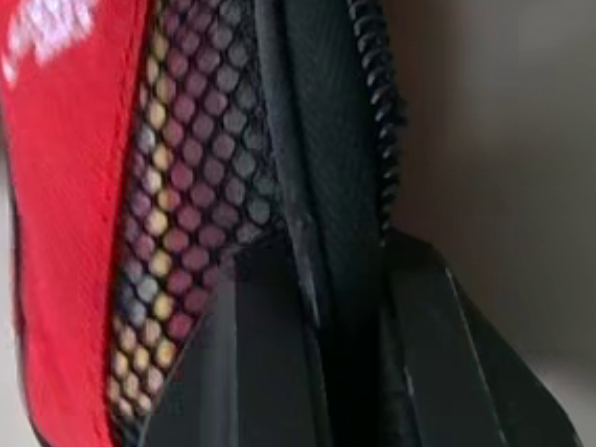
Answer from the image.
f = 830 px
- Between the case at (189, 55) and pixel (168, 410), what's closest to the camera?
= pixel (168, 410)
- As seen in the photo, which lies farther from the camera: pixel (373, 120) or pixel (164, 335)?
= pixel (164, 335)
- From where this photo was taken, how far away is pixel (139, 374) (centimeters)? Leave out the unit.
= 11.4
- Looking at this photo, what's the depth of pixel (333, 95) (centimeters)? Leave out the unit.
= 8.0
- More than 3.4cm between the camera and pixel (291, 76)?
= yes
